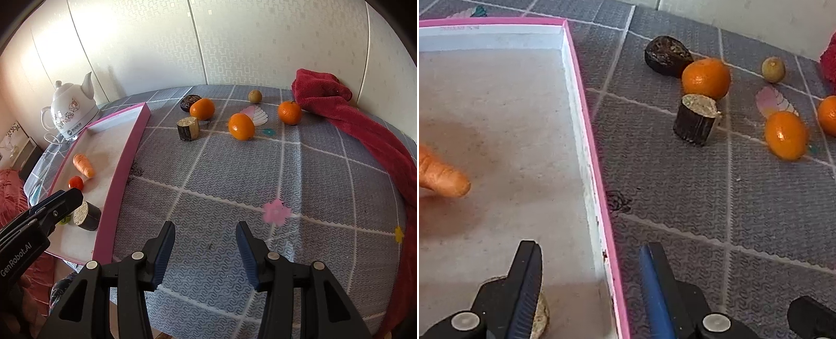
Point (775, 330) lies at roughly 18 cm from the camera.
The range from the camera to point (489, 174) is 21 cm.
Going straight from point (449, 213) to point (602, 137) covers 11 cm.
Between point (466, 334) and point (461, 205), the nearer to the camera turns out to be point (466, 334).
